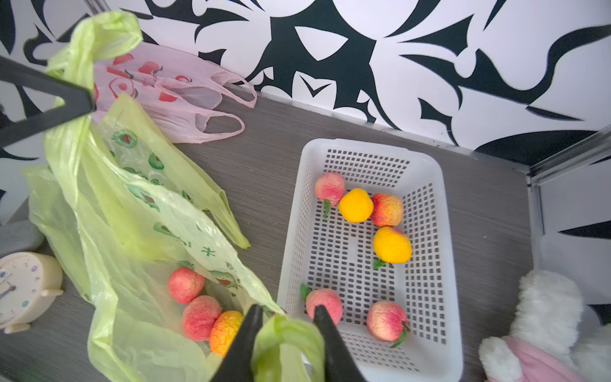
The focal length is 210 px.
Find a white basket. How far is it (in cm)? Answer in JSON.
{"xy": [327, 250], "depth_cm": 45.1}
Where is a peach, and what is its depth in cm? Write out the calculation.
Position in the image: (387, 215)
Opposite edges: (386, 225), (388, 194)
Size in the image = sqrt((388 - 386)^2 + (225 - 194)^2) = 31 px
True size: about 5.8 cm
Depth = focal length * true size / size in the image = 210 * 5.8 / 31 = 39.3 cm
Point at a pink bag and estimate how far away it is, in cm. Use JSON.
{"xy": [175, 82], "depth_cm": 57.4}
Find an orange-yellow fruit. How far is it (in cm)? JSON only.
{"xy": [226, 328], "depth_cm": 31.4}
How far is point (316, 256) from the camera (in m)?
0.442
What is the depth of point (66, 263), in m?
0.414
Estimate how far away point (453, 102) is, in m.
0.469
